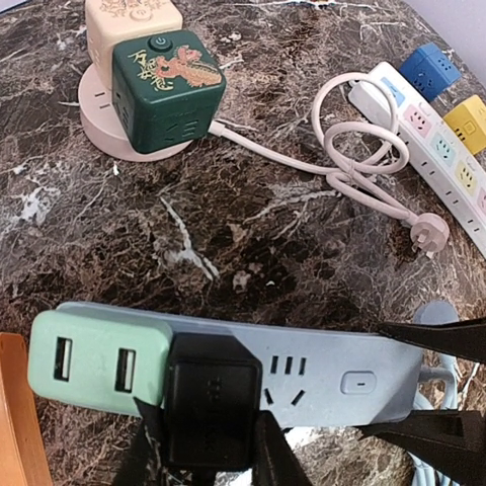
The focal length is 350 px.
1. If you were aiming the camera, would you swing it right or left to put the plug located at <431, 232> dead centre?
right
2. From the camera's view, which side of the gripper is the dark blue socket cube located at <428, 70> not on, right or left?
left
